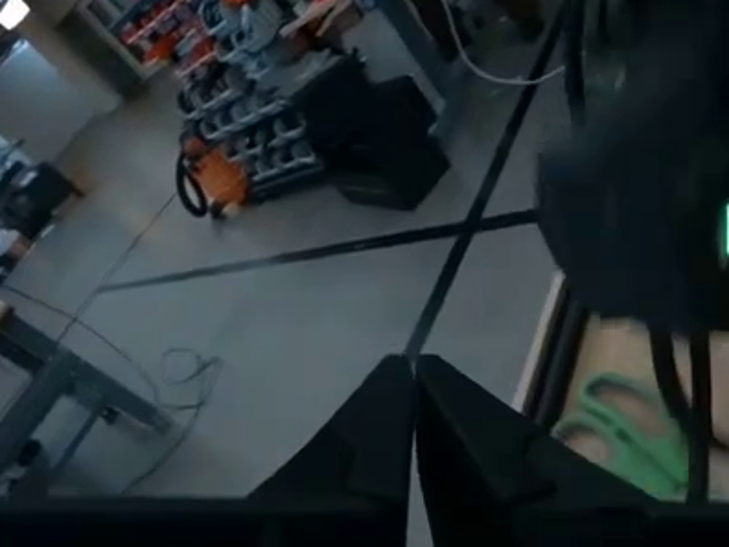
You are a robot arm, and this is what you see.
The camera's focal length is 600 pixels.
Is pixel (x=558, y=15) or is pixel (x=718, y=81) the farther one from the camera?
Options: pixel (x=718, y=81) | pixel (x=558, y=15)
pixel (x=558, y=15)
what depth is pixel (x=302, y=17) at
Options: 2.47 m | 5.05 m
2.47 m
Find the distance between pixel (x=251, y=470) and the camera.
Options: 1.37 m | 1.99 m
1.99 m
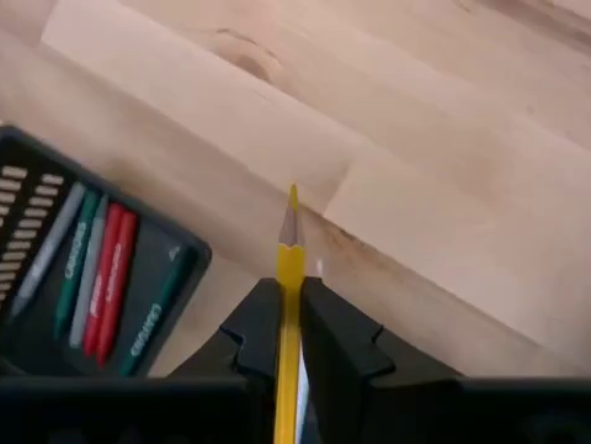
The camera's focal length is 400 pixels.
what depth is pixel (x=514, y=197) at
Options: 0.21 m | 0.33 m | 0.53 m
0.21 m
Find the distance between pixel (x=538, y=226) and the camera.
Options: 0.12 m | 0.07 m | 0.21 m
0.21 m
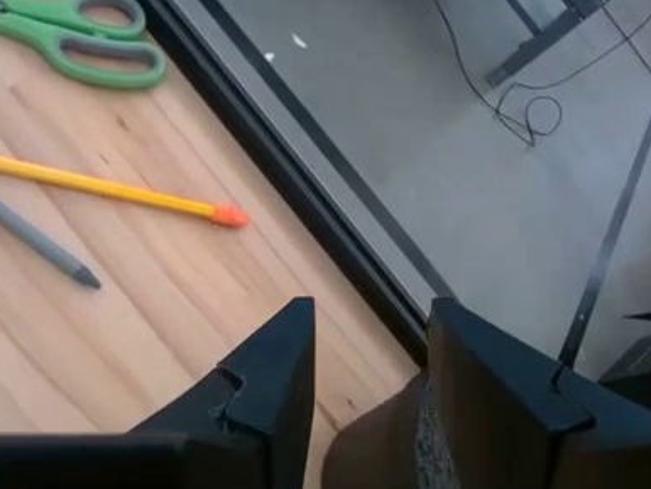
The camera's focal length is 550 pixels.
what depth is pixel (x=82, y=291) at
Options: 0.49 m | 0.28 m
0.28 m
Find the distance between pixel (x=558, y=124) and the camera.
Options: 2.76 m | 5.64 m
2.76 m
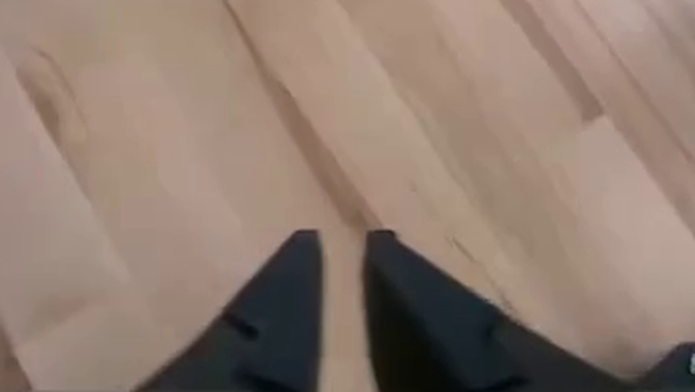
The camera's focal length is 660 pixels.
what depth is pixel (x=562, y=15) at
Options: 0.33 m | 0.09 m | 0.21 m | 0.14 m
0.33 m
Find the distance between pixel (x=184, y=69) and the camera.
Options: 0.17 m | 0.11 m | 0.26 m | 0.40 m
0.26 m
